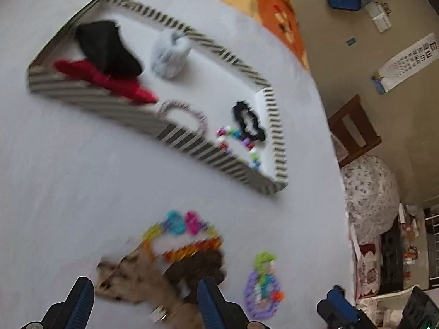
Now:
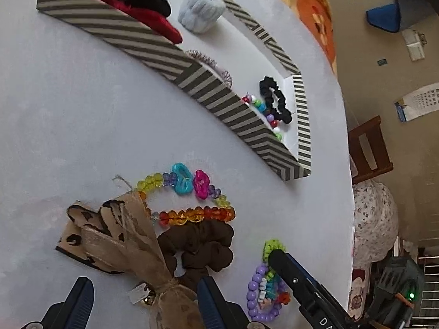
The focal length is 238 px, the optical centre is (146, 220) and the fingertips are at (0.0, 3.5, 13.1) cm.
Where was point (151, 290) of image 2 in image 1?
[167, 310]
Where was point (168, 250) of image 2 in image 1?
[173, 281]
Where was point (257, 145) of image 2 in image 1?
[235, 173]
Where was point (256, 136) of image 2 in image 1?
[233, 167]
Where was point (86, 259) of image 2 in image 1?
[116, 297]
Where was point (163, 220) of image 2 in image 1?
[165, 260]
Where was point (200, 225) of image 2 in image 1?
[194, 257]
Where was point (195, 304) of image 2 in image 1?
[198, 312]
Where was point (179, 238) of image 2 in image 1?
[179, 271]
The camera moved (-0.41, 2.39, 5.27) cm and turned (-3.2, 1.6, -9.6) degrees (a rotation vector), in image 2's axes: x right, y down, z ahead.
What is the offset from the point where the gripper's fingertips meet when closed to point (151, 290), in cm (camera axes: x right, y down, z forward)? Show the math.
Same point in image 1: (167, 310)
Lens distortion: small
Corrected for the turn = (167, 310) rotated by (3.2, -1.6, 9.6) degrees = (146, 297)
Parallax in y = 297 - 290 = 7 px, too small to triangulate
Estimated depth: about 14.2 cm
Right of the camera = (x - centre x) * depth / focal length = (151 - 146) * 14.2 / 238 = 0.3 cm
Down from the camera = (y - centre y) * depth / focal length = (290 - 220) * 14.2 / 238 = 4.2 cm
Offset = (right, down, depth) - fingertips = (0.3, 4.2, 14.2) - (0.0, 3.5, 13.1) = (0.3, 0.7, 1.1) cm
Would the fingertips close on that exact spot? maybe
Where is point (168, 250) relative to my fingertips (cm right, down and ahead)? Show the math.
Same point in image 1: (173, 281)
Lens distortion: too large to triangulate
Estimated depth: about 15.1 cm
Right of the camera = (x - centre x) * depth / focal length = (168 - 146) * 15.1 / 238 = 1.4 cm
Down from the camera = (y - centre y) * depth / focal length = (250 - 220) * 15.1 / 238 = 1.9 cm
Offset = (right, down, depth) - fingertips = (1.4, 1.9, 15.1) - (0.0, 3.5, 13.1) = (1.4, -1.6, 2.0) cm
Would the fingertips close on that exact spot? no
